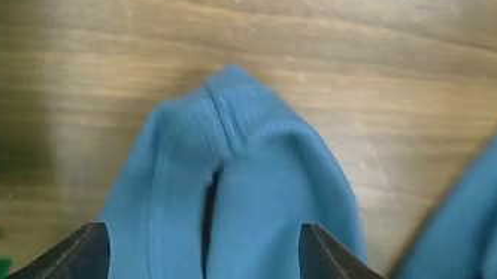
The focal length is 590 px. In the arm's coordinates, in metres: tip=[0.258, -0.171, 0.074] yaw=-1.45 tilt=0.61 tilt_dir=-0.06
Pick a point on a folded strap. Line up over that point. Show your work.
Folded strap: at (239, 234)
Going straight down, the gripper lands at: (192, 189)
Error right in the image: about 0.015 m
Error up in the image: about -0.016 m
Image right, in the arm's axes = (cos(yaw), sin(yaw)) = (cos(-1.45), sin(-1.45)) = (0.121, -0.993)
Image up, in the arm's axes = (-sin(yaw), cos(yaw)) = (0.993, 0.121)
Move = error right * image right + error up * image up = 0.015 * (0.121, -0.993) + (-0.016) * (0.993, 0.121) = (-0.014, -0.017) m
Goal = tip + move = (0.258, -0.171) + (-0.014, -0.017) = (0.244, -0.188) m
Length of the move = sqrt((-0.014)^2 + (-0.017)^2) = 0.022 m
Lined up before the move (within 0.02 m)? 0.022 >= 0.02, so no
